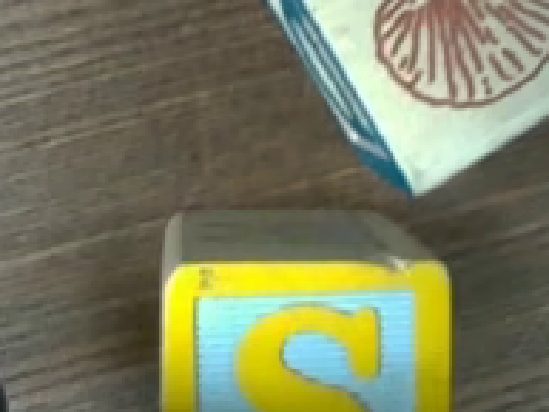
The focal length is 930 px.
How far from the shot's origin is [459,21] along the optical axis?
92 millimetres

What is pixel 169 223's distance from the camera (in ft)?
0.404

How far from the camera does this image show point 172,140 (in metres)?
0.122

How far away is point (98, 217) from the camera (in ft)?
0.402

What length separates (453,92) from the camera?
0.306 feet

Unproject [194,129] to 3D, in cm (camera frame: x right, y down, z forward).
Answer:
(-1.0, -1.0, 12.2)

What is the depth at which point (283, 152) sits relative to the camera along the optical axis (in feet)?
0.404

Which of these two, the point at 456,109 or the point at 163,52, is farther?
the point at 163,52

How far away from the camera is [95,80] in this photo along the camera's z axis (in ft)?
0.392

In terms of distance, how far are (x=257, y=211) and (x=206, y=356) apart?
0.101 ft

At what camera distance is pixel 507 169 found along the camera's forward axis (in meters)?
0.126

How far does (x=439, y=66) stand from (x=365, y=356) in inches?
1.21

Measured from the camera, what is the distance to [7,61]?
0.388ft

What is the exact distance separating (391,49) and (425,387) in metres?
0.035

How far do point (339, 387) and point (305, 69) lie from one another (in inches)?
1.72

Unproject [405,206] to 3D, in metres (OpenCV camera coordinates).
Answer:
(0.018, 0.000, 0.126)

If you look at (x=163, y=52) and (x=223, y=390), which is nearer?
(x=223, y=390)

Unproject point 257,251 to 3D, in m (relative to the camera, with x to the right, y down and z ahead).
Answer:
(-0.002, 0.005, 0.100)

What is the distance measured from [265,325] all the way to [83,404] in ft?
0.137

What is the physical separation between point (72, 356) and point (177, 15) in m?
0.047
